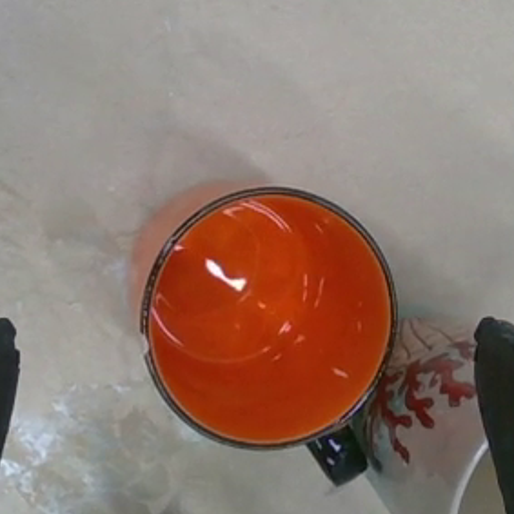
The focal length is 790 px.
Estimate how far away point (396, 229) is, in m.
0.362
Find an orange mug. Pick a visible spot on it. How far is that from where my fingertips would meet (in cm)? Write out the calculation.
Where the fingertips would meet: pixel (240, 381), depth ≈ 14.8 cm
Orange mug: pixel (260, 275), depth ≈ 34.1 cm
Forward = object depth - fingertip depth = 34.1 - 14.8 = 19.3 cm
Right of the fingertips ≈ 0.6 cm
Down from the fingertips ≈ -1.2 cm
Straight-line distance = √(forward² + right² + down²) = √(19.3² + 0.6² + (-1.2)²) = 19.3 cm
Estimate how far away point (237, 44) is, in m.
0.333
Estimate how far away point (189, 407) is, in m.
0.264
